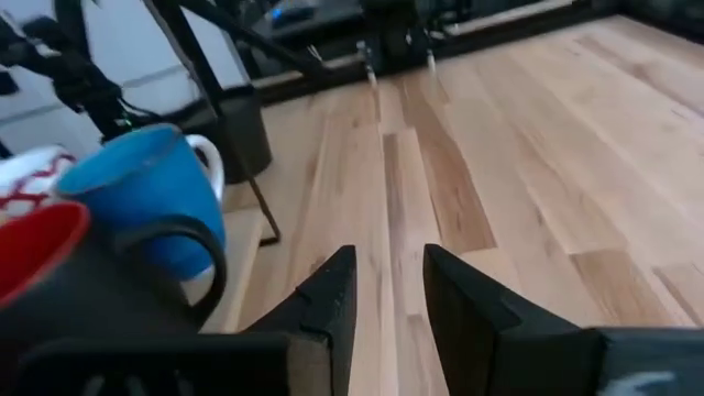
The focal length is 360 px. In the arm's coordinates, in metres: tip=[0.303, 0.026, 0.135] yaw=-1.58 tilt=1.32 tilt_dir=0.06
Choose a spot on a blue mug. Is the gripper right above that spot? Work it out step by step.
Blue mug: at (149, 191)
Where the gripper would land: below the image
Offset right in the image ≈ -0.155 m
Offset up in the image ≈ 0.111 m
Image right, in the arm's axes = (cos(yaw), sin(yaw)) = (cos(-1.58), sin(-1.58)) = (-0.009, -1.000)
Image up, in the arm's axes = (-sin(yaw), cos(yaw)) = (1.000, -0.009)
Move = offset right × image right + offset up × image up = -0.155 × (-0.009, -1.000) + 0.111 × (1.000, -0.009) = (0.112, 0.154) m
Target = tip + move = (0.303, 0.026) + (0.112, 0.154) = (0.415, 0.180) m
Length of the move = √(0.112² + 0.154²) = 0.190 m
Lined up (within 0.02 m)? 0.190 ≥ 0.02, so no
